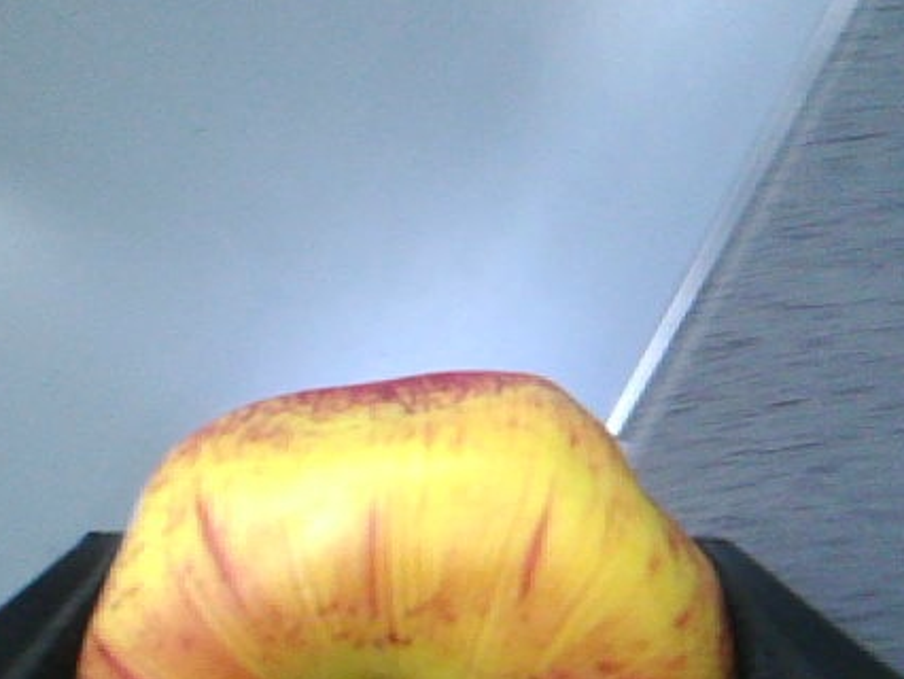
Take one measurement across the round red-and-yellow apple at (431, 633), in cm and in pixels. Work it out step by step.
Physical size ≈ 5.7 cm
Endpoints: (88, 633), (726, 633)
Apparent size = 726 - 88 = 638 px
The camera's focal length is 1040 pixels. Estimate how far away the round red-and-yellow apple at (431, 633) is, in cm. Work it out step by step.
Depth = focal length × physical size / apparent size = 1040 × 5.7 / 638 = 9.3 cm
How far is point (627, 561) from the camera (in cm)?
8.9
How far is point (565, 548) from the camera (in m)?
0.09
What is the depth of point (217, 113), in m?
1.04
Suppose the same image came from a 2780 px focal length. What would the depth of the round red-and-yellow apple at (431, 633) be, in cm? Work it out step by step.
Depth = focal length × physical size / apparent size = 2780 × 5.7 / 638 = 24.8 cm
